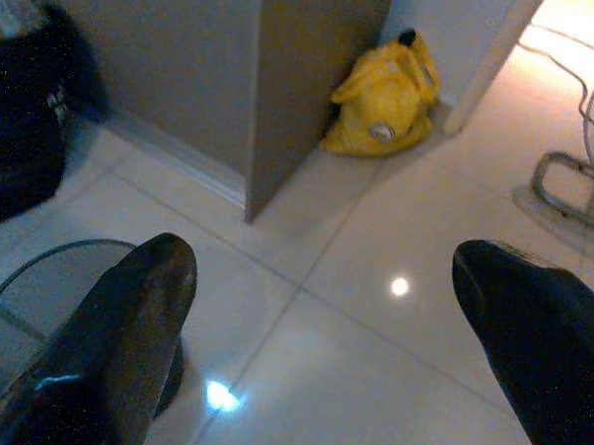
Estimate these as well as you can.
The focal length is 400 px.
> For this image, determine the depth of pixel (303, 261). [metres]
0.885 m
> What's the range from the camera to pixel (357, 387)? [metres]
0.753 m
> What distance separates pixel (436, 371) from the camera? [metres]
0.780 m
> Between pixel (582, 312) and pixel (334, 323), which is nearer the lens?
pixel (582, 312)
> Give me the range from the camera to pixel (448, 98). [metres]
1.076 m
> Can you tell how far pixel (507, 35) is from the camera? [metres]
0.915 m
